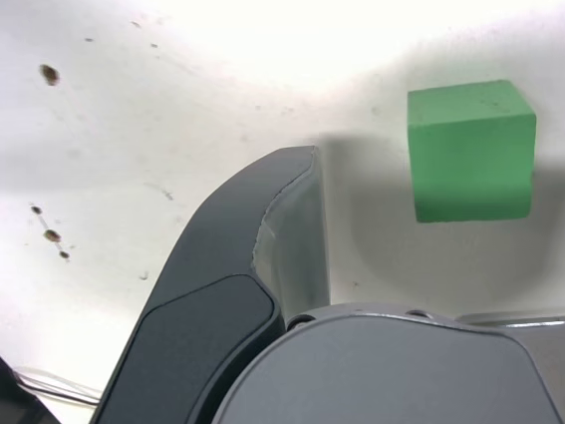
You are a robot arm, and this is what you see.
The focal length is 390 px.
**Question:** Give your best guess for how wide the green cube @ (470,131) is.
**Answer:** 38 millimeters

